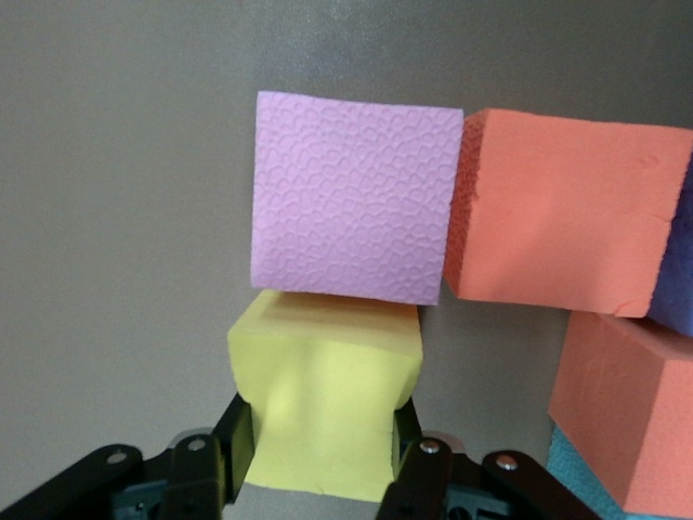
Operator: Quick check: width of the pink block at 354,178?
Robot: 5.8 centimetres
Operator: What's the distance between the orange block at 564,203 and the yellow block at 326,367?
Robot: 8.9 centimetres
